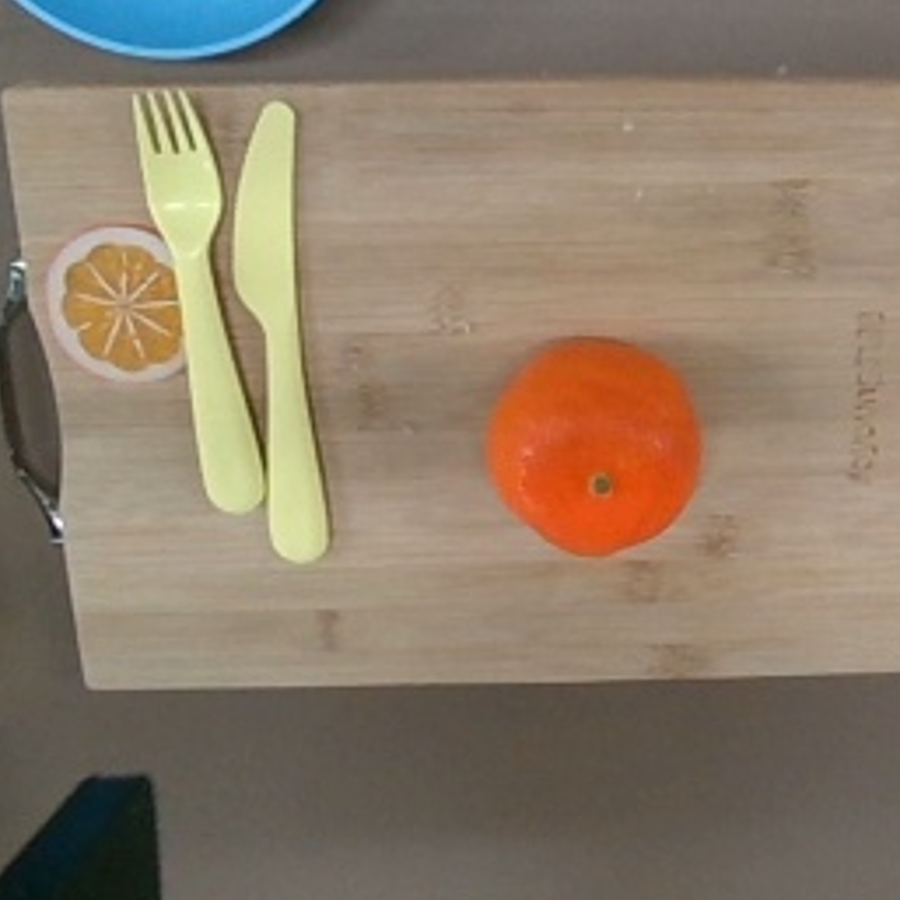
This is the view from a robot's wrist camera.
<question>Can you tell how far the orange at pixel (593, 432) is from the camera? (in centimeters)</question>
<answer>From the lens, the orange at pixel (593, 432) is about 45.1 cm away.</answer>
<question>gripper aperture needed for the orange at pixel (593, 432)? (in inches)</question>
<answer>The span of the orange at pixel (593, 432) from edge to edge is 2.8 in.</answer>
